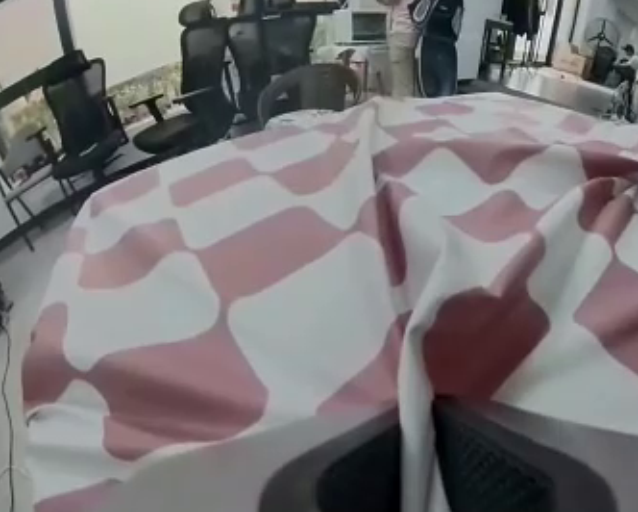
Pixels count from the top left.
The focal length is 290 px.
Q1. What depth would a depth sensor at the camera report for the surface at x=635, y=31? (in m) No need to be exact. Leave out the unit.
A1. 2.7

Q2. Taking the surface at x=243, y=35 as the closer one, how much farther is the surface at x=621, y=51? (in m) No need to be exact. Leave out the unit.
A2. 1.6

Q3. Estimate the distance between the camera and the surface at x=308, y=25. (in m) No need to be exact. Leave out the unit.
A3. 1.5

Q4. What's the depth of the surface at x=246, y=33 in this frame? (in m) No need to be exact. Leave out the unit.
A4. 1.5

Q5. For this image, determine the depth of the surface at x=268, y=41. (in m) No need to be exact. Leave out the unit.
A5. 1.6

